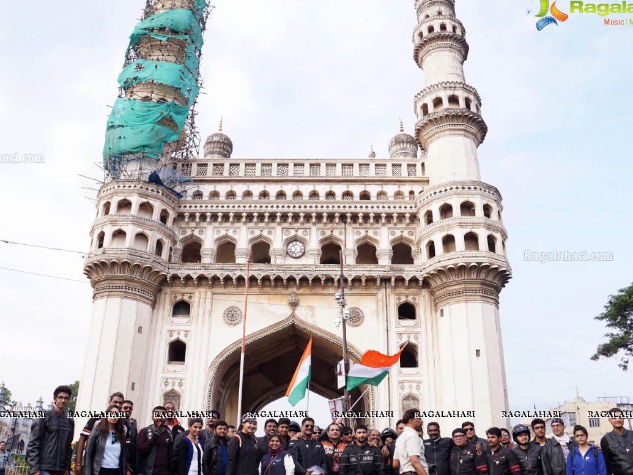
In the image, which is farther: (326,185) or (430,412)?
(326,185)

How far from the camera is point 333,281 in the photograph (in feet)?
91.1

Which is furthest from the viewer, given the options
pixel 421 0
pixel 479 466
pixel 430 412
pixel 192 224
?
pixel 421 0

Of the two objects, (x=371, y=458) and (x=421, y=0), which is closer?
(x=371, y=458)

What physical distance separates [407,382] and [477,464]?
16033mm

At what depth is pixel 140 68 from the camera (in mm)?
32154

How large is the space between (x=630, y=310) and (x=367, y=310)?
1497 centimetres

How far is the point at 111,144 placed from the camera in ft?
98.1

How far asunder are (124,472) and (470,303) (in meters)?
19.4

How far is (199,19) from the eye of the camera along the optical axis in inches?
1411

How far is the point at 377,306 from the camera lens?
27588mm

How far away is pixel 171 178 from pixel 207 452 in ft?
72.5

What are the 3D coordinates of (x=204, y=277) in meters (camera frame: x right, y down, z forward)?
(-5.21, 1.87, 27.87)

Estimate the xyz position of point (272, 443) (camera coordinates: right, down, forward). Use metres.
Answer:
(-0.69, 3.22, 9.36)

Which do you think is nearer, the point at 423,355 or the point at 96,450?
the point at 96,450

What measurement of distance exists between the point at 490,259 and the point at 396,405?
24.6 feet

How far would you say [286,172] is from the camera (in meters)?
31.2

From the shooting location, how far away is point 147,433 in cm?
972

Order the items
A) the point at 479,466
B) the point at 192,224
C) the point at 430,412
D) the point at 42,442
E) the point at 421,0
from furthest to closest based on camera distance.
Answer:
the point at 421,0, the point at 192,224, the point at 430,412, the point at 479,466, the point at 42,442

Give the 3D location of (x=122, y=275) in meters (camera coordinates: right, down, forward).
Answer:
(-8.50, 1.67, 26.14)

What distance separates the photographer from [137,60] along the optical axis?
3265 centimetres

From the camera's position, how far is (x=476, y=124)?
30.7m

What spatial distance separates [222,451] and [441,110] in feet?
78.8
